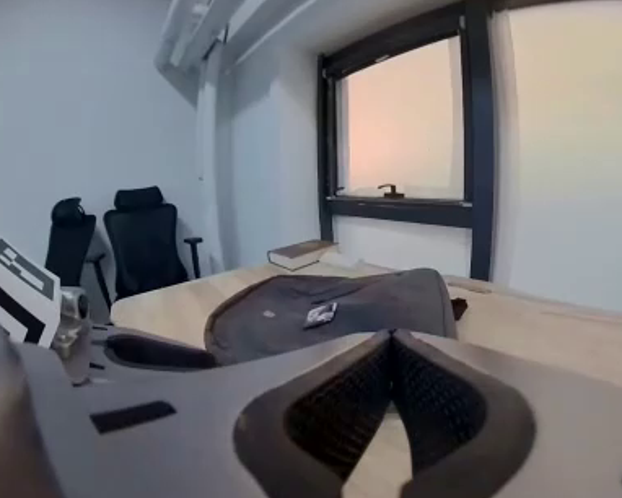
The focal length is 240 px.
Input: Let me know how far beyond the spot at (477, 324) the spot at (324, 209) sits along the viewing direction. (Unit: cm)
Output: 98.7 centimeters
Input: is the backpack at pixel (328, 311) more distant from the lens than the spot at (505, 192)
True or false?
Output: false
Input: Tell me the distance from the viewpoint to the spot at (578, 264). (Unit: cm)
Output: 49.1 centimeters
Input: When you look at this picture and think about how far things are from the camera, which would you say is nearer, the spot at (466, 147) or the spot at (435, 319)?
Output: the spot at (435, 319)
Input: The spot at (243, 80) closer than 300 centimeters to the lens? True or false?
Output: true
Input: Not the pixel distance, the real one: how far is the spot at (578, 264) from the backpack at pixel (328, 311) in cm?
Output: 80.8 centimeters
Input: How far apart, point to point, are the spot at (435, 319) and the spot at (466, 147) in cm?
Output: 69.4 centimeters
